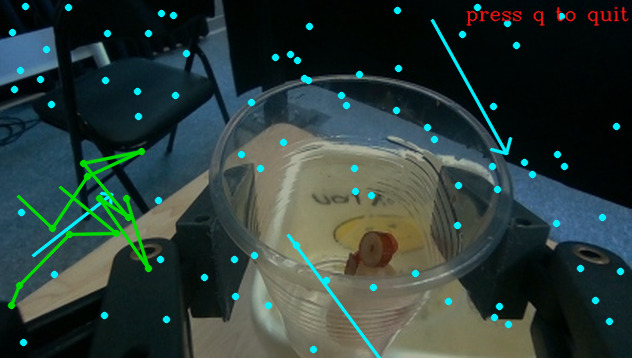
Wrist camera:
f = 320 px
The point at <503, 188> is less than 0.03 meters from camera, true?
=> no
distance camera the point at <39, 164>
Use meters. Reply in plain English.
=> The point at <39, 164> has a depth from the camera of 1.331 meters.
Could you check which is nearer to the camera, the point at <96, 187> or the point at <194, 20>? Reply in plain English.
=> Comparing the point at <96, 187> and the point at <194, 20>, the smaller distance from the camera belongs to the point at <194, 20>.
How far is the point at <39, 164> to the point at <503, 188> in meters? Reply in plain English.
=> The point at <503, 188> lies at a distance from the point at <39, 164> of about 1.732 meters.
